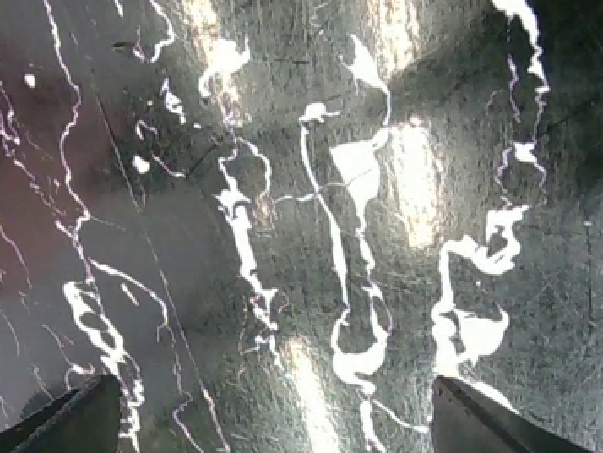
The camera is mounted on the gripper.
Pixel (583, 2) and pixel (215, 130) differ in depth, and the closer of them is pixel (583, 2).
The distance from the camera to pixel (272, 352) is 246 millimetres.
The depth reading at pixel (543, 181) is 168 millimetres.
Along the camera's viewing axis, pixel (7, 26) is 224 millimetres out.
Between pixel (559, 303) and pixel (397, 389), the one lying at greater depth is pixel (397, 389).
